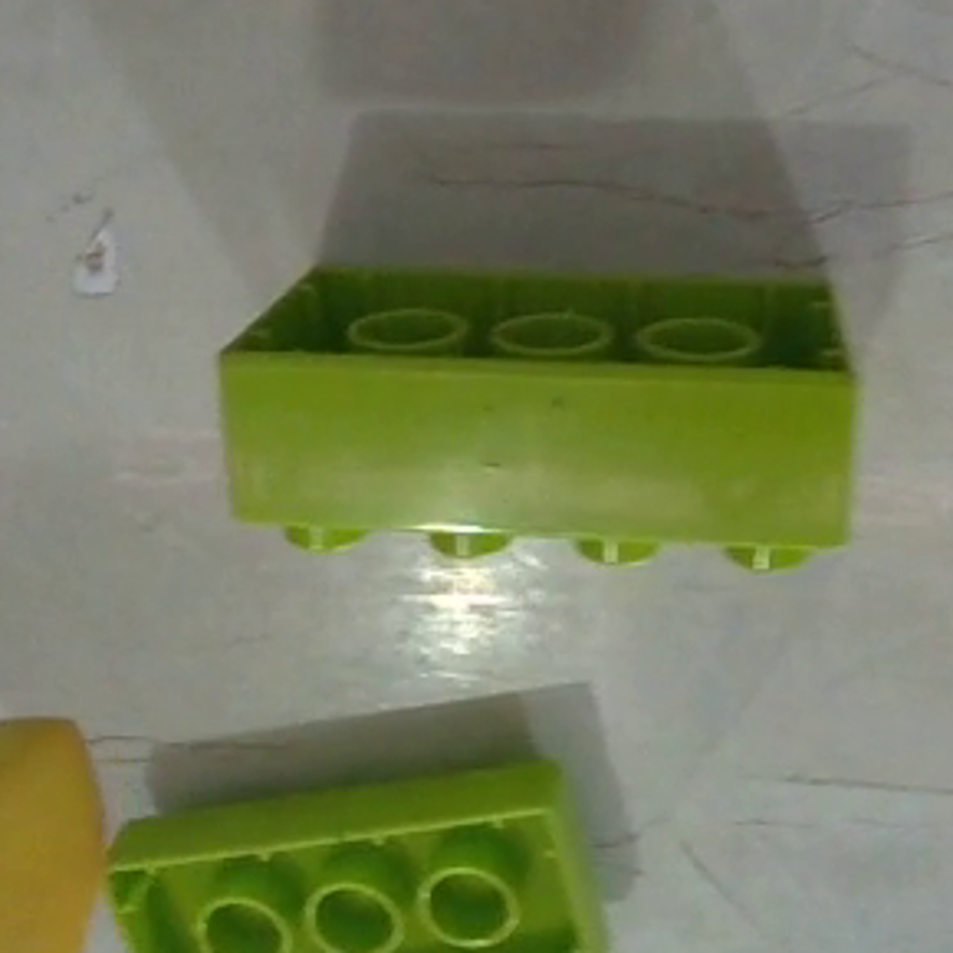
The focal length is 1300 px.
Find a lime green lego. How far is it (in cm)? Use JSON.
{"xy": [412, 898], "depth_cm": 17.3}
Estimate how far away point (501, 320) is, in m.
0.15
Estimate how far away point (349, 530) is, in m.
0.14
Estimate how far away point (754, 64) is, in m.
0.15
